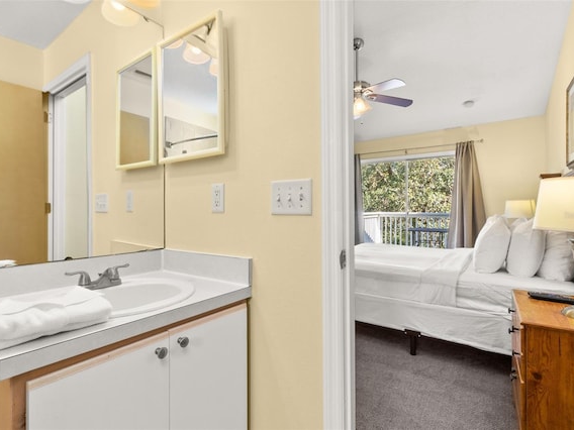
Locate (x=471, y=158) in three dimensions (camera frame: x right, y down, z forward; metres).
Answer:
(2.82, -0.86, 4.95)

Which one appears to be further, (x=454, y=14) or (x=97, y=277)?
(x=454, y=14)

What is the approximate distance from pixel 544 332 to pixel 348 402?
0.87m

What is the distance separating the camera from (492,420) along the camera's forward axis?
5.49ft

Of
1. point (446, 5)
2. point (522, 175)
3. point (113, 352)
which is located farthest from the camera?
point (522, 175)

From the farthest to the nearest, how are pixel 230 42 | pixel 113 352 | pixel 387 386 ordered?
pixel 387 386 → pixel 230 42 → pixel 113 352

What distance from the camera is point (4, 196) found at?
1.05m

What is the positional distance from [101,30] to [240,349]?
1456 mm

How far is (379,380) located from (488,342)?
746 millimetres

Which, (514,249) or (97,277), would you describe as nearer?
(97,277)

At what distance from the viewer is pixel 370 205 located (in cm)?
625

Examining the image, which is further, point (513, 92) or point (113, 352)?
point (513, 92)

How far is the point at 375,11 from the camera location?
236 centimetres

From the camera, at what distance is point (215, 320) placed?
1.05 meters

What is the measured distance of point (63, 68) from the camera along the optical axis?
1.22 metres

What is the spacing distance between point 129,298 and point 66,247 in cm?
32

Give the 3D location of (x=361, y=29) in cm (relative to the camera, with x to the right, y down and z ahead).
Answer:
(60, -150, 258)

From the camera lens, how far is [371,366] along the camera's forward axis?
7.25 feet

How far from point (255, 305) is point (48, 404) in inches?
25.7

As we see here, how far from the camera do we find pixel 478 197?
4.92 meters

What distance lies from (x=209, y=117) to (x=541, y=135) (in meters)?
5.06

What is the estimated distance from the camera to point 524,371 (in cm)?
135

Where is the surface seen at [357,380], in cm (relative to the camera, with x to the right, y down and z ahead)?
(45, 106, 204)
